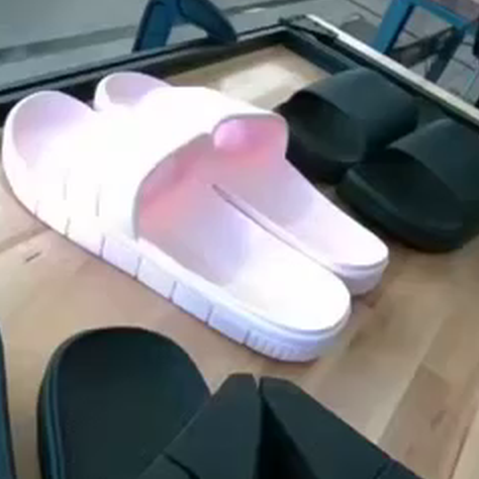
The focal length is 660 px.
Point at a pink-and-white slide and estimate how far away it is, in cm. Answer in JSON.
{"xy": [112, 174], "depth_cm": 36.1}
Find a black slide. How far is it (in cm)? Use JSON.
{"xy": [126, 389], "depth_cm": 27.9}
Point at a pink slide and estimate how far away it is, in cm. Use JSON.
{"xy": [265, 186], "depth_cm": 46.0}
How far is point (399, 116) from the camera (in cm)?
57.7
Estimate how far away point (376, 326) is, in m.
0.430
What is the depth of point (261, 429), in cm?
8.5
